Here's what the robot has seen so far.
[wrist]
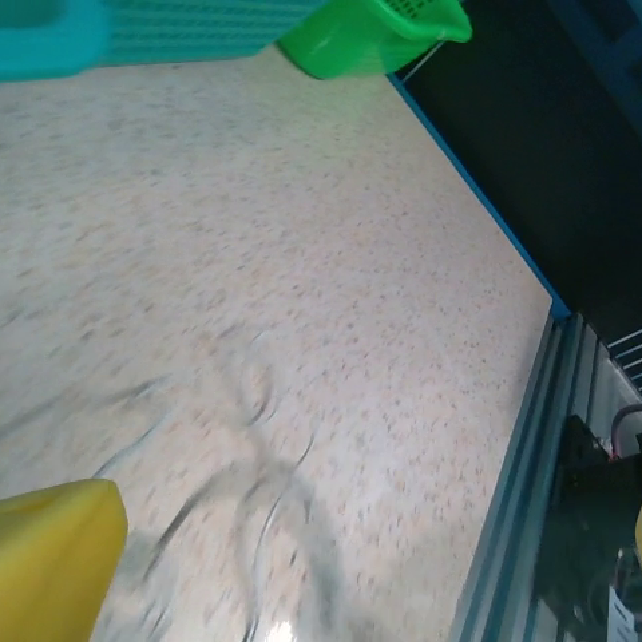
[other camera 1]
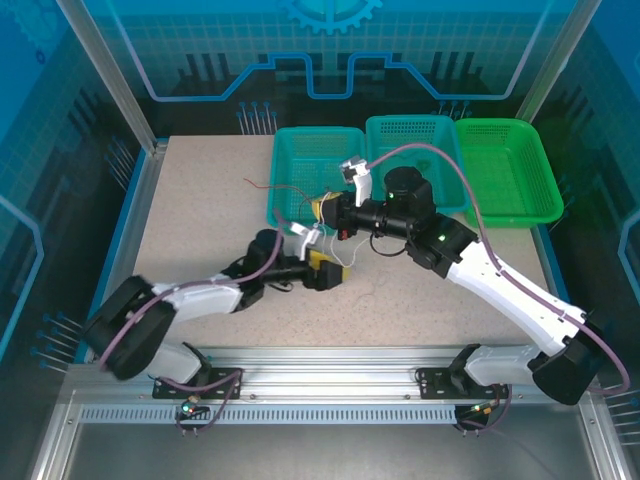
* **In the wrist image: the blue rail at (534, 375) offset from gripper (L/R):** Right 14.6 centimeters.
